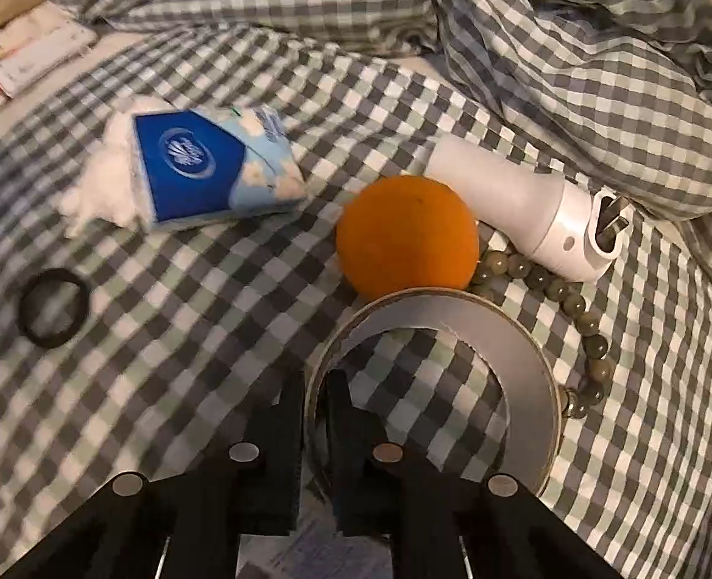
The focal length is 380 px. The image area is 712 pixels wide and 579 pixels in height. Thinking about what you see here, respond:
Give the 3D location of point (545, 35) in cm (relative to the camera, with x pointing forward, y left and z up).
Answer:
(17.8, -12.7, 15.9)

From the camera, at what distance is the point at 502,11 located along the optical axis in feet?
0.57

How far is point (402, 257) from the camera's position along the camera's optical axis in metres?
0.13

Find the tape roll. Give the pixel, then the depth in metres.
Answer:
(435,397), 0.137 metres

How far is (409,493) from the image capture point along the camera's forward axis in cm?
6.7

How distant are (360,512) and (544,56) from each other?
251 mm

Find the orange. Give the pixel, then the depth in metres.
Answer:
(407, 237), 0.131 metres

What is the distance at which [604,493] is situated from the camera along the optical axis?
0.410 ft

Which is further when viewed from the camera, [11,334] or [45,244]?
[45,244]

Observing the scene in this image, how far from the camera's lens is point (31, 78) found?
20.0 centimetres

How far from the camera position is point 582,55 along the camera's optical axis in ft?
0.58

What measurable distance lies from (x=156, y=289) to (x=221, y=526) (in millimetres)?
114

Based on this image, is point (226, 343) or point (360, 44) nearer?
point (226, 343)

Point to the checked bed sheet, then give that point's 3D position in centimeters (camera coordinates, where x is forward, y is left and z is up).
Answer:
(131,452), at (10.9, 7.9, -6.0)

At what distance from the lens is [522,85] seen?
7.49 inches

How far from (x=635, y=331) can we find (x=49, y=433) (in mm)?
284

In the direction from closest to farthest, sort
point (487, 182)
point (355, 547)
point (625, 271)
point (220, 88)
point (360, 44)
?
point (355, 547)
point (487, 182)
point (625, 271)
point (220, 88)
point (360, 44)

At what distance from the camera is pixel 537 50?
18.1 centimetres

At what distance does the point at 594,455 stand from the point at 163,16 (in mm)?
408

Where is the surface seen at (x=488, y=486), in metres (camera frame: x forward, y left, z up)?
(0.068, -0.029, -0.041)
